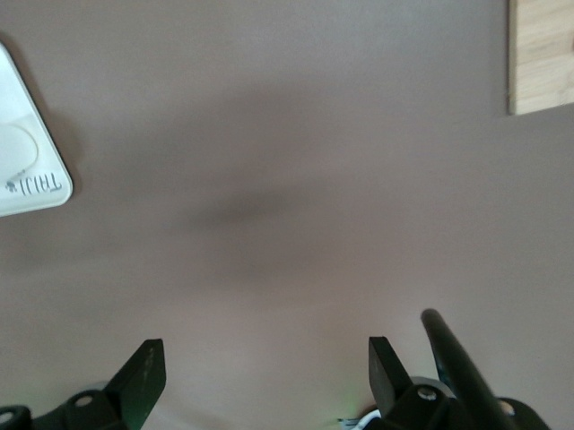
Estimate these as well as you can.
Question: Sideways move to line up with the wooden cutting board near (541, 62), please. I need it in cm.
Answer: In the left-right direction, the wooden cutting board is displaced from the claw by 28 cm to the right.

Question: how far do the fingers have to go forward to get to the wooden cutting board
I need it in cm.
Answer: To be level with the wooden cutting board, the gripper must still advance 23 cm.

